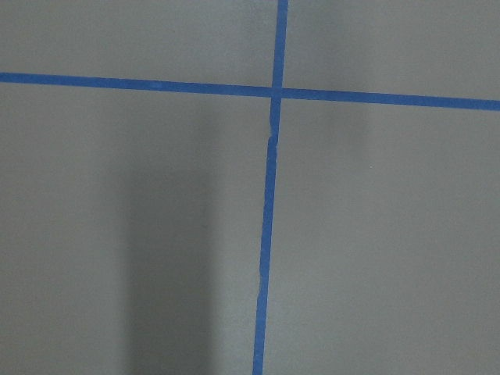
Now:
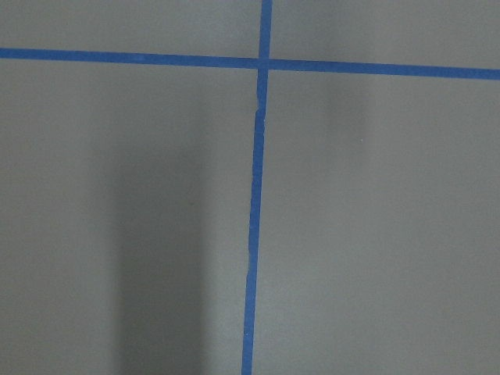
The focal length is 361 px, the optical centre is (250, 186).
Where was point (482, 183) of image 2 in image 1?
[485, 208]
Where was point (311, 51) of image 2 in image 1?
[322, 81]
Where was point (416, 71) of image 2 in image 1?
[422, 101]
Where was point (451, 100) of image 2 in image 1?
[455, 128]
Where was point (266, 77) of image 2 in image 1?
[279, 105]
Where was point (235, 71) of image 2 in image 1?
[249, 99]
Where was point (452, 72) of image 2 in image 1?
[456, 102]
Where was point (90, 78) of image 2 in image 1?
[110, 104]
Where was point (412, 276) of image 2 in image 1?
[418, 297]
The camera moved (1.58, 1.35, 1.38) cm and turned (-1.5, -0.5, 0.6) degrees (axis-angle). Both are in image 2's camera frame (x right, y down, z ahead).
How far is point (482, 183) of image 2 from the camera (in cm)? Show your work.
Same point in image 1: (485, 208)
Lens distortion: small
Without the rotation = (485, 208) rotated by (1.5, 0.5, -0.6) degrees = (489, 196)
Shift in y = 196 - 183 = 13 px
Pixels from centre = 196 - 186 = 10 px
Depth = (focal length * move down - pixels from centre * move ahead) / shift = (361 * 1.35 - 10 * 1.38) / 13 = (487.35 - 13.8) / 13 = 473.55 / 13 = 36.4 cm
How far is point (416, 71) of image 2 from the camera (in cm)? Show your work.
Same point in image 1: (422, 101)
Lens distortion: small
Without the rotation = (422, 101) rotated by (1.5, 0.5, -0.6) degrees = (426, 89)
Shift in y = 89 - 71 = 18 px
Pixels from centre = 89 - 186 = -97 px
Depth = (focal length * move down - pixels from centre * move ahead) / shift = (361 * 1.35 - (-97) * 1.38) / 18 = (487.35 - (-133.86)) / 18 = 621.21 / 18 = 34.5 cm
